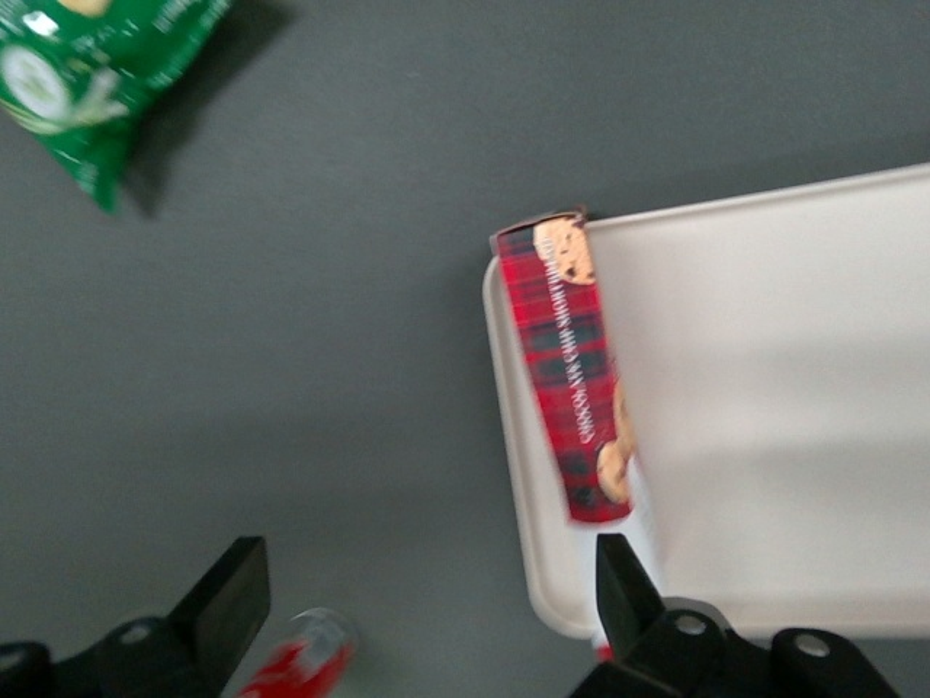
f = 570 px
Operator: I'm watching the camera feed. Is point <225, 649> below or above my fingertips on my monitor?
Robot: Point <225, 649> appears below the fingertips in the photo.
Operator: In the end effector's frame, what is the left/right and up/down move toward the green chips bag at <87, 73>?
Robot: In the gripper's own frame, pointing the fingers straight at the green chips bag at <87, 73> calls for a shift of 19.8 cm left and 18.2 cm up.
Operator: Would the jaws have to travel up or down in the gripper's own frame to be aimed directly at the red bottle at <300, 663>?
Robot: In the gripper's frame, the vertical direction toward the red bottle at <300, 663> is down.
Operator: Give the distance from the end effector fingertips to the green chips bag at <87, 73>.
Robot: Distance from the fingertips to the green chips bag at <87, 73>: 32.4 cm.
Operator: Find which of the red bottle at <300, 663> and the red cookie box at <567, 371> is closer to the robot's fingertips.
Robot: The fingertips lie closer to one of the red bottle at <300, 663> and the red cookie box at <567, 371>: the red cookie box.
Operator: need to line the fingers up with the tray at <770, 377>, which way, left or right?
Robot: The side of the gripper that the tray at <770, 377> is on is the right.
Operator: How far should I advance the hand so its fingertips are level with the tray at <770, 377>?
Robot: For the fingertips to be even with the tray at <770, 377>, the arm must advance 15.3 cm.
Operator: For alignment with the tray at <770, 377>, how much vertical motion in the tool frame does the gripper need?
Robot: Aligning the fingers with the tray at <770, 377>, as seen in the wrist camera, takes a vertical move of 1.6 cm up.
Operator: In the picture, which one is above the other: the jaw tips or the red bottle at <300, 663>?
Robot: In the picture, the jaw tips are above the red bottle at <300, 663>.
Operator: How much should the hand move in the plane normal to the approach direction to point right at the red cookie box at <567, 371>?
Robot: The alignment correction needed for the red cookie box at <567, 371> in the gripper's own frame is 5.5 cm right and 3.2 cm up.
